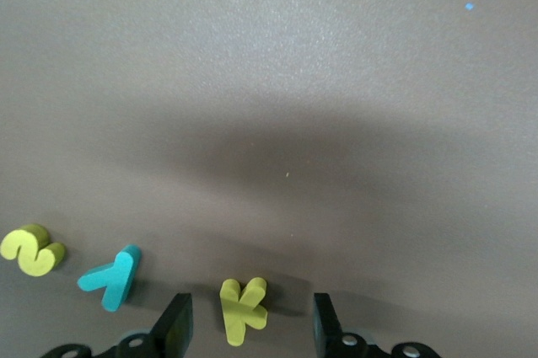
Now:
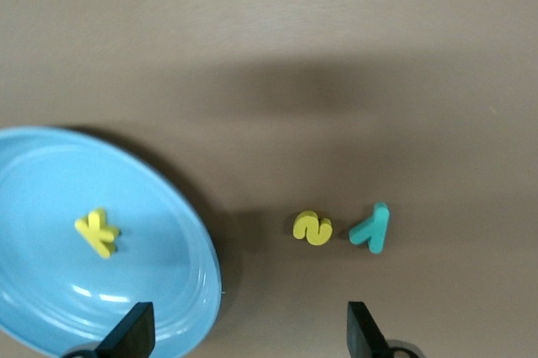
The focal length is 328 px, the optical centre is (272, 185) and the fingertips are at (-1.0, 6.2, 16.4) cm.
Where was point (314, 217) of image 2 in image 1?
[33, 236]
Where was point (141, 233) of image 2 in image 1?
out of view
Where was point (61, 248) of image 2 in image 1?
out of view
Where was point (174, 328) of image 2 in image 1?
out of view
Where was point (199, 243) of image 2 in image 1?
out of view
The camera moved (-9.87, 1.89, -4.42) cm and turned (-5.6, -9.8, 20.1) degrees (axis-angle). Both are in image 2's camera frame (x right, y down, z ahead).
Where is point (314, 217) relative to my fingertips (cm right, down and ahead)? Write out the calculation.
In image 1: (33, 236)
Lens distortion: small
Corrected for the turn = (33, 236) rotated by (5.6, 9.8, -20.1) degrees = (135, 262)
Parallax in x = 135 - 314 = -179 px
Pixels from centre = 135 - 272 = -137 px
Depth = (focal length * move right - pixels from centre * move ahead) / parallax = (328 * (-9.87) - (-137) * (-4.42)) / (-179) = (-3237.36 - 605.54) / (-179) = -3842.9 / (-179) = 21.5 cm
Right of the camera = (x - centre x) * depth / focal length = (314 - 272) * 21.5 / 328 = 2.8 cm
Down from the camera = (y - centre y) * depth / focal length = (217 - 185) * 21.5 / 328 = 2.1 cm
From the fingertips = (right, down, depth) - fingertips = (2.8, 2.1, 21.5) - (-1.0, 6.2, 16.4) = (3.8, -4.1, 5.1) cm
Between the fingers? no
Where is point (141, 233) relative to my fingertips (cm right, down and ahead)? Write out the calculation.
In image 1: out of view, so can't triangulate
Depth by eye ~ 22.9 cm
Right of the camera = (x - centre x) * depth / focal length = (141 - 272) * 22.9 / 328 = -9.1 cm
Down from the camera = (y - centre y) * depth / focal length = (233 - 185) * 22.9 / 328 = 3.4 cm
From the fingertips = (right, down, depth) - fingertips = (-9.1, 3.4, 22.9) - (-1.0, 6.2, 16.4) = (-8.1, -2.8, 6.5) cm
Between the fingers? no
